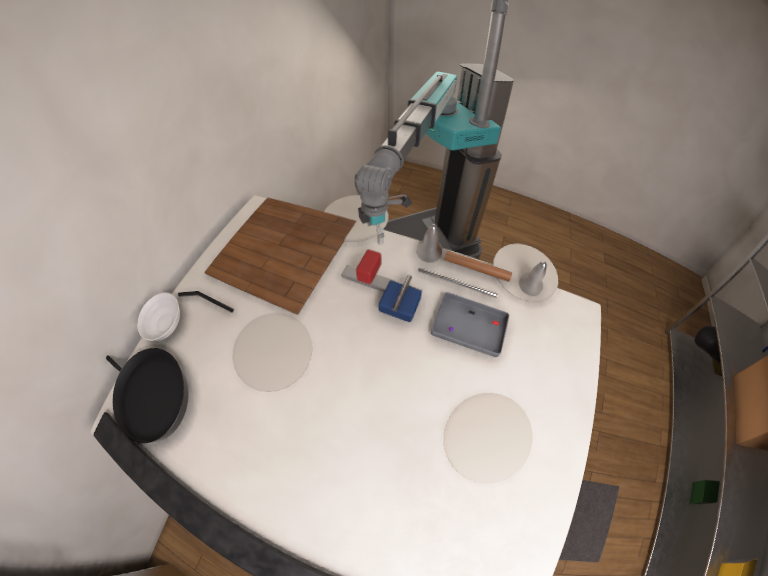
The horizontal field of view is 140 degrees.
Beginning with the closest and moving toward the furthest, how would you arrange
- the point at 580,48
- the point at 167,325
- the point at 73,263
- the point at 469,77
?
the point at 73,263
the point at 167,325
the point at 469,77
the point at 580,48

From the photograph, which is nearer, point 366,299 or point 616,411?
point 366,299

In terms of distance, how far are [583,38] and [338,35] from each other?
1.636m

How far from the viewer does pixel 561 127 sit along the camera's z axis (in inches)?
77.92

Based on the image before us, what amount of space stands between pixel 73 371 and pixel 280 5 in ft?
5.326

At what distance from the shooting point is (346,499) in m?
0.670

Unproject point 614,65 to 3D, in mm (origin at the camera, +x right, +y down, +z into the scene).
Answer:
(1607, -1551, 1381)

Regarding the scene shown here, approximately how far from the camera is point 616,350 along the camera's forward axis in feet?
5.868

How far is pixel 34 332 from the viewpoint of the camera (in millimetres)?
493

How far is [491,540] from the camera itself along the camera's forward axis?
23.44 inches

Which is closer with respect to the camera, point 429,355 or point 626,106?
point 429,355

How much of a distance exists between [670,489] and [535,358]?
1801 millimetres

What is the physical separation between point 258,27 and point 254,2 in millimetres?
117

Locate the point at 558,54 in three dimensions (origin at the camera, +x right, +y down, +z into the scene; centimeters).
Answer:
(122.3, -163.6, 153.9)

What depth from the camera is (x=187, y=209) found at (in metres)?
1.008

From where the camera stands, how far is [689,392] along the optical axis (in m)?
1.481

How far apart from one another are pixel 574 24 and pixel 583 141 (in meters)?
0.951

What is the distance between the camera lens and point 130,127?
64.2 centimetres

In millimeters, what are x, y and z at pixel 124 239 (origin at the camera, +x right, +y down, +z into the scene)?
(-845, -158, 774)

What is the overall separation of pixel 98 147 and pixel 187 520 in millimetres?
1062

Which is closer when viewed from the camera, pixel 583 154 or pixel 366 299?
pixel 366 299

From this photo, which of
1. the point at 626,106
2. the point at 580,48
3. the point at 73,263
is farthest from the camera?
the point at 626,106

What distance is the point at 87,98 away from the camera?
460 millimetres
